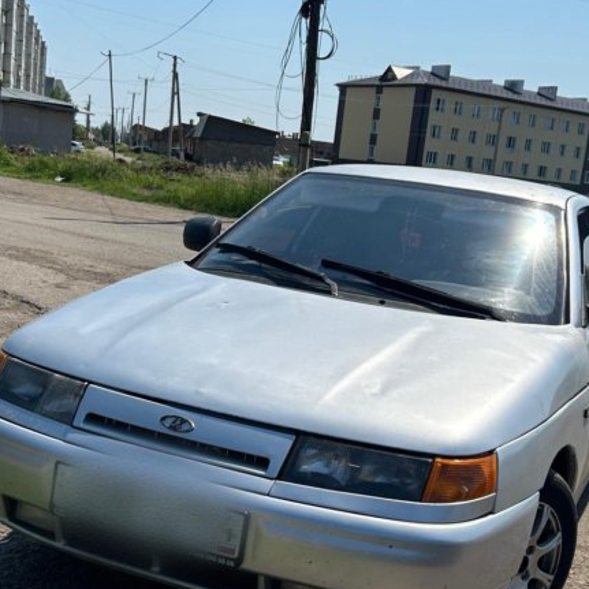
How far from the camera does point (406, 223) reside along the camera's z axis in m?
4.28

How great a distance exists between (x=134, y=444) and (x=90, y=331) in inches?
24.5

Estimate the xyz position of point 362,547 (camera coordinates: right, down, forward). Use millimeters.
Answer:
(181, 671, 2572)

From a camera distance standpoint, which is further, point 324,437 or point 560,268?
point 560,268

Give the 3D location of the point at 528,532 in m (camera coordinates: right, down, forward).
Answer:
(0.72, 0.73, 2.97)

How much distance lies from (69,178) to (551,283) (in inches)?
1098

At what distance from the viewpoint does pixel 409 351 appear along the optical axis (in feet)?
10.6

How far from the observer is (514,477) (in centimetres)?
289

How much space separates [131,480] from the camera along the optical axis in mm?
2733

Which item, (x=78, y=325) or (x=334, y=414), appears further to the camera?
(x=78, y=325)

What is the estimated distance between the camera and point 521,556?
2.97m

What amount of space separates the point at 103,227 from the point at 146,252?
3.62 meters

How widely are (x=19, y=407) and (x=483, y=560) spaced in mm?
1494

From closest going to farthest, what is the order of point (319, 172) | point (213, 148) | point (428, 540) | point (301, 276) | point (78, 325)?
point (428, 540), point (78, 325), point (301, 276), point (319, 172), point (213, 148)

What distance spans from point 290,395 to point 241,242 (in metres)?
1.68

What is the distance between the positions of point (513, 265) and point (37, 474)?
2126 mm

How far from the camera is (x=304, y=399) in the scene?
2822 mm

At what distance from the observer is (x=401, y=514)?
2.62 metres

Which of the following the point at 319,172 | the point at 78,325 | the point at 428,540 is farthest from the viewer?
the point at 319,172

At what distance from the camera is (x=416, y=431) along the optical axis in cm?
274

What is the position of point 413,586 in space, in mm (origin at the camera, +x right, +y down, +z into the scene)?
(318, 781, 2583)

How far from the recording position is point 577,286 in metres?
4.04
